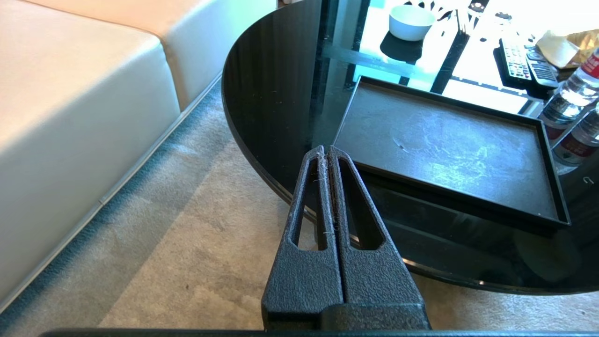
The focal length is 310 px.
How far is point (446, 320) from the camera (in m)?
0.764
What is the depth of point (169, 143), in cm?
110.3
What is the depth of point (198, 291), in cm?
77.7
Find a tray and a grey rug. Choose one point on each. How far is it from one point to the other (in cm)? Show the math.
Tray: at (464, 150), depth ≈ 52.9 cm
Grey rug: at (163, 267), depth ≈ 81.2 cm
Gap across the image ≈ 71.2 cm
Depth gap = 81.2 - 52.9 = 28.3 cm
Distance = √(gap across the image² + depth gap²) = √(71.2² + 28.3²) = 76.6 cm
